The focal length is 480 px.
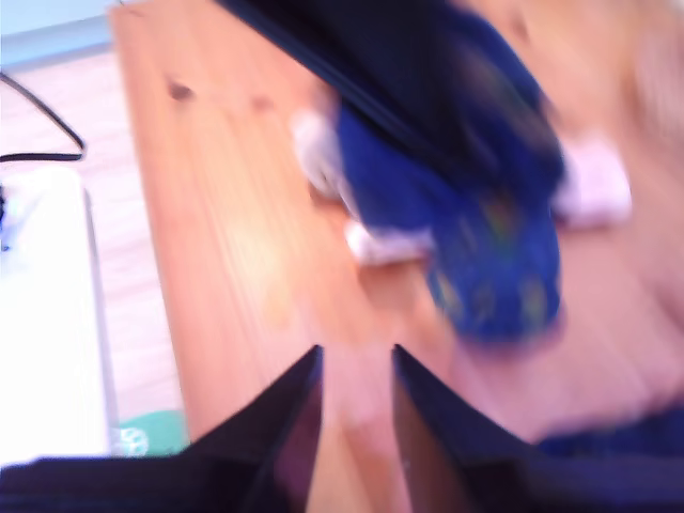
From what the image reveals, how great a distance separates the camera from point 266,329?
0.33 m

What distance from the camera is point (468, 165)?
15.2 centimetres

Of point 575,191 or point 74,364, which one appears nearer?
point 74,364

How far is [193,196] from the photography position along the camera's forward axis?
1.317 feet

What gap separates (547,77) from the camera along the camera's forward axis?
1.600 ft

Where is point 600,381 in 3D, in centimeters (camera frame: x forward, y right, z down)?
(31.1, 16.0, 7.8)

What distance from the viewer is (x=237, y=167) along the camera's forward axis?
42.1 cm

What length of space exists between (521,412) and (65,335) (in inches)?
11.54

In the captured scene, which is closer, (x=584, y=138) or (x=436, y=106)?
(x=436, y=106)

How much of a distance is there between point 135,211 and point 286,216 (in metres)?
0.12

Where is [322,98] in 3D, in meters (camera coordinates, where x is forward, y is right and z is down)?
(0.474, -0.026, -0.157)

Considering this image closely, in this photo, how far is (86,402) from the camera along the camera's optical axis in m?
0.29

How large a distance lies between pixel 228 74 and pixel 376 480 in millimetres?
412

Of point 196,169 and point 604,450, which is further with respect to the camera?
point 196,169

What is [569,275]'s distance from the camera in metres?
0.35

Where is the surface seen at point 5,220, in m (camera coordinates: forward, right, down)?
(0.368, -0.260, -0.029)

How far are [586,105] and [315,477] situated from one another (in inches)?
16.14

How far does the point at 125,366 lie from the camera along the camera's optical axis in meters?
0.32

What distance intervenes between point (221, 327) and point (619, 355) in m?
0.27

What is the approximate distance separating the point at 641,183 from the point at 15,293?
1.590 ft

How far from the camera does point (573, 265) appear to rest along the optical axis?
360mm

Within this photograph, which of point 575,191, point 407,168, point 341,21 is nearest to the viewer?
point 341,21

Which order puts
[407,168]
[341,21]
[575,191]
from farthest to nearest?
[575,191] → [407,168] → [341,21]
